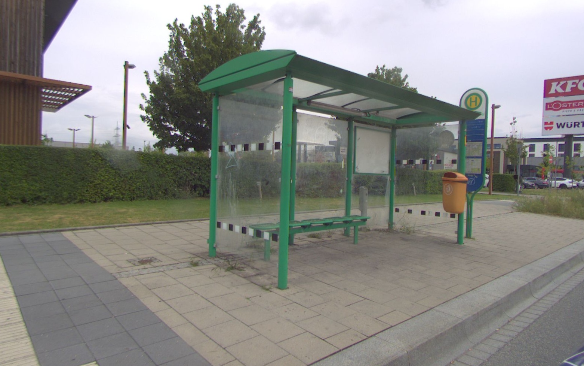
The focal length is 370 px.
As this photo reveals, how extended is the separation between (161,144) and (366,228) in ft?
28.1

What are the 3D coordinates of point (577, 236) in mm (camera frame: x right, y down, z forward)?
(6250, 1130, 8429)

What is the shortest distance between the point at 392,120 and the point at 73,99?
588 inches

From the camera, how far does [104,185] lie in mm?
9978

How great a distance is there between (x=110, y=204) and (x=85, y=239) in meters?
3.93

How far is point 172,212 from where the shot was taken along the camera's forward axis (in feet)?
27.7

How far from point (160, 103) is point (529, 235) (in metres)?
10.4

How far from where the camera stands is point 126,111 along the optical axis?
56.0ft

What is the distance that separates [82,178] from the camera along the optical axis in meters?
9.72

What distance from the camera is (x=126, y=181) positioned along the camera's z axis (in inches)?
409

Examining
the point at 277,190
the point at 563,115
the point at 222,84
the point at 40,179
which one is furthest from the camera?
the point at 563,115

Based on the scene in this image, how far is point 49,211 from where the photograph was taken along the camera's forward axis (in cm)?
793

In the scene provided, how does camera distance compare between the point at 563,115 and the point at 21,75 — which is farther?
the point at 563,115

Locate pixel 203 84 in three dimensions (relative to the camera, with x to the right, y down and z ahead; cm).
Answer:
(-125, -132, 512)

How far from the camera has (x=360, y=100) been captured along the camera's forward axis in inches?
276

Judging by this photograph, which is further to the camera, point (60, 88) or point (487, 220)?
point (60, 88)

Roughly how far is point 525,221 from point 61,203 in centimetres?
1224

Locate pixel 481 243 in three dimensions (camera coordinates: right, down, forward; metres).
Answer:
(3.50, 1.08, 7.05)

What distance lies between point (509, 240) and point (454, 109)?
2.91 m

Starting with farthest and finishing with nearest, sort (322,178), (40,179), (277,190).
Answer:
(322,178), (277,190), (40,179)

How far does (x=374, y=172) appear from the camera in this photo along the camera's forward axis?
7.69 meters

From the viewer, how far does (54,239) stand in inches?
217

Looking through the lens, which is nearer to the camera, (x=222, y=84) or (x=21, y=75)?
(x=222, y=84)
